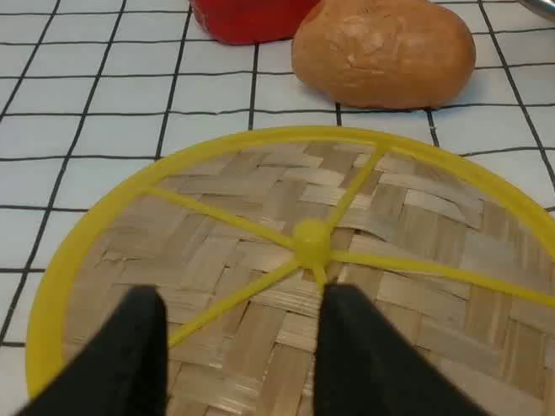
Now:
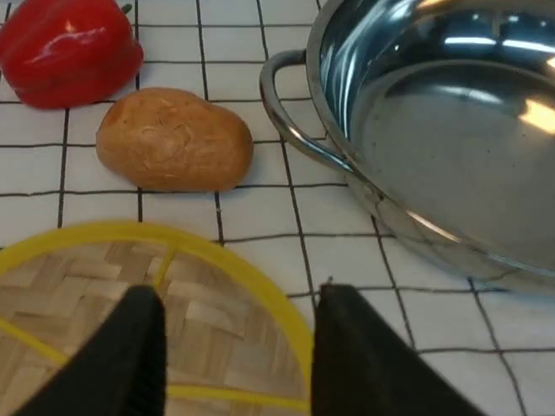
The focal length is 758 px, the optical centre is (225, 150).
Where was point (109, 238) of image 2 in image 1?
[307, 139]
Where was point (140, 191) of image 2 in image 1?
[338, 110]
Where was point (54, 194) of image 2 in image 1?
[243, 112]
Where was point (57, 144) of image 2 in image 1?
[247, 71]
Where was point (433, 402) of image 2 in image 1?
on the gripper
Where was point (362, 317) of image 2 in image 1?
on the gripper
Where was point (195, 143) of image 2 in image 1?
[407, 33]
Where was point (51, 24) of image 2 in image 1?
out of view
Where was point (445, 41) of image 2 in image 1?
out of view
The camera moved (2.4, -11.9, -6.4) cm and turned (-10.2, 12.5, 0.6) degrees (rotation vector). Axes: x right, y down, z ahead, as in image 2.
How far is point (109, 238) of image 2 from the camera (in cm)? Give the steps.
Same point in image 1: (307, 139)
Lens distortion: small
With the camera's turn undone = (307, 139) rotated by (10.2, -12.5, -0.6) degrees = (140, 2)
Shift in y = 2 - 238 = -236 px
Pixels from centre = 2 - 150 = -148 px
Depth = (focal length × move down - pixels from centre × move ahead) / shift = (758 × (-11.9) - (-148) × (-6.4)) / (-236) = (-9020.2 - 947.2) / (-236) = -9967.4 / (-236) = 42.2 cm
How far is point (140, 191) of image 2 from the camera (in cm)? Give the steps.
Same point in image 1: (338, 110)
Lens distortion: small
With the camera's turn undone = (338, 110) rotated by (10.2, -12.5, -0.6) degrees = (171, -28)
Shift in y = -28 - 191 = -219 px
Pixels from centre = -28 - 150 = -178 px
Depth = (focal length × move down - pixels from centre × move ahead) / shift = (758 × (-11.9) - (-178) × (-6.4)) / (-219) = (-9020.2 - 1139.2) / (-219) = -10159.4 / (-219) = 46.4 cm
